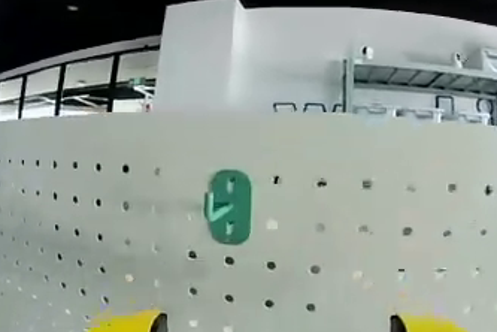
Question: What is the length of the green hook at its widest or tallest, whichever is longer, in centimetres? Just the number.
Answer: 4.4

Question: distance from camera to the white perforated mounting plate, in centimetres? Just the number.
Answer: 15.6

